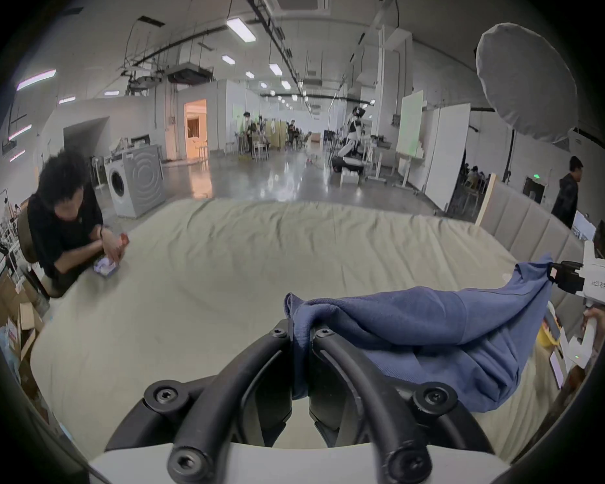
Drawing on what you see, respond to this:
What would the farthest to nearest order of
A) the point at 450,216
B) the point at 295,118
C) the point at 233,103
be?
the point at 295,118 → the point at 233,103 → the point at 450,216

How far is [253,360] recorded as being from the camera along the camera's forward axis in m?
0.07

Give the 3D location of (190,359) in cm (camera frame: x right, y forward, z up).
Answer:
(-20.9, 26.0, -22.3)

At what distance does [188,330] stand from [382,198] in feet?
9.73

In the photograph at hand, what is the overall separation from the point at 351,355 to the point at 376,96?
6.61 metres

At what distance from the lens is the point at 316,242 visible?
63.5cm

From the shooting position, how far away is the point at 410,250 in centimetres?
62.8

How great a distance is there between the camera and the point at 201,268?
1.560 ft

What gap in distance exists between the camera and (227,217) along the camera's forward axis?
76.2 cm

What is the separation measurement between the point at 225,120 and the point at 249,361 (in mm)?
7174

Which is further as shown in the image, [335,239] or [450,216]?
[450,216]

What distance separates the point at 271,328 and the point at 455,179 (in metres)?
2.90

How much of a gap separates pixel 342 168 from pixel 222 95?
5184 mm

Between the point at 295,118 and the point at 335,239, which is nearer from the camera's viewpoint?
the point at 335,239

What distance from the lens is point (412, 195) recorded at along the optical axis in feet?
10.23

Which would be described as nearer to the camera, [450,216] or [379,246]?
[379,246]

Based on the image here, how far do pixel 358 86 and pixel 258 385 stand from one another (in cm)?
789.8

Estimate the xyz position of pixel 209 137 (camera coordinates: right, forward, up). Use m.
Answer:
(-3.365, 5.474, 3.798)

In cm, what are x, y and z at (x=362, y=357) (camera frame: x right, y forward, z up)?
(2.6, 6.6, -4.9)

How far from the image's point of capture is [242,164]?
14.711 ft

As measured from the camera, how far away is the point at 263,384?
0.06 metres

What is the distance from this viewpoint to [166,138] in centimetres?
478.0

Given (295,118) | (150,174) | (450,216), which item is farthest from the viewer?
(295,118)
